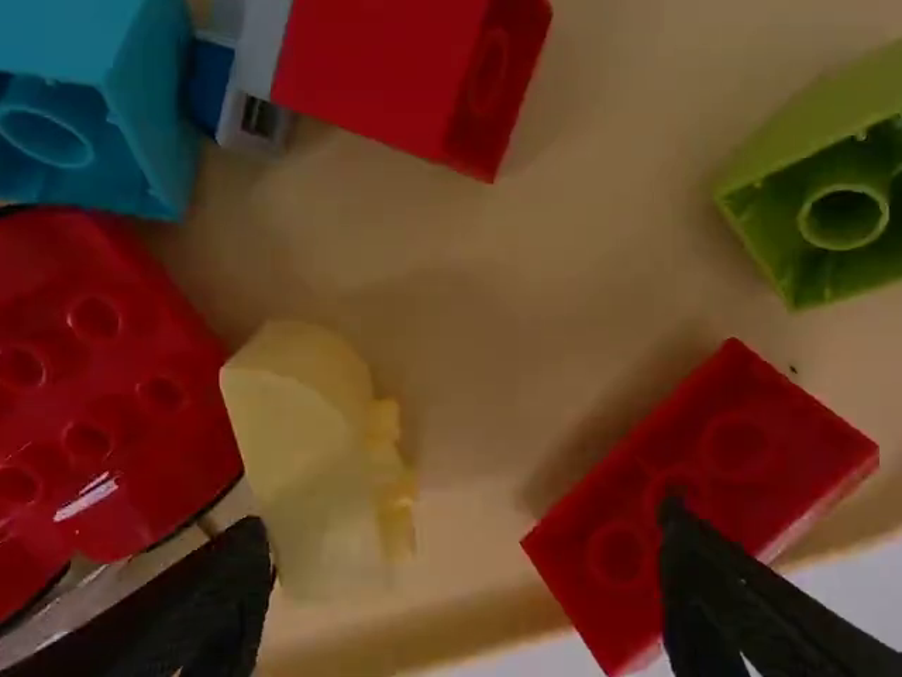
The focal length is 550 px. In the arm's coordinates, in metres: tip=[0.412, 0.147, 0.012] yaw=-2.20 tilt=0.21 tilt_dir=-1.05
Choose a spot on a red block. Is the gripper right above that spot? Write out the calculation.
Red block: at (712, 487)
Spot straight below the gripper: (452, 455)
Offset right in the image ≈ 0.048 m
Offset up in the image ≈ 0.003 m
Image right, in the arm's axes = (cos(yaw), sin(yaw)) = (cos(-2.20), sin(-2.20)) = (-0.589, -0.808)
Image up, in the arm's axes = (-sin(yaw), cos(yaw)) = (0.808, -0.589)
Move = offset right * image right + offset up * image up = 0.048 * (-0.589, -0.808) + 0.003 * (0.808, -0.589) = (-0.026, -0.041) m
Target = tip + move = (0.412, 0.147) + (-0.026, -0.041) = (0.386, 0.106) m
Length of the move = sqrt((-0.026)^2 + (-0.041)^2) = 0.049 m
Lined up (within 0.02 m)? 0.049 >= 0.02, so no
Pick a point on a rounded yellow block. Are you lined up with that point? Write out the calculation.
Rounded yellow block: at (306, 459)
Spot straight below the gripper: (452, 455)
Offset right in the image ≈ -0.027 m
Offset up in the image ≈ 0.015 m
Image right, in the arm's axes = (cos(yaw), sin(yaw)) = (cos(-2.20), sin(-2.20)) = (-0.589, -0.808)
Image up, in the arm's axes = (-sin(yaw), cos(yaw)) = (0.808, -0.589)
Move = offset right * image right + offset up * image up = -0.027 * (-0.589, -0.808) + 0.015 * (0.808, -0.589) = (0.028, 0.013) m
Target = tip + move = (0.412, 0.147) + (0.028, 0.013) = (0.440, 0.160) m
Length of the move = sqrt(0.028^2 + 0.013^2) = 0.031 m
Lined up (within 0.02 m)? 0.031 >= 0.02, so no
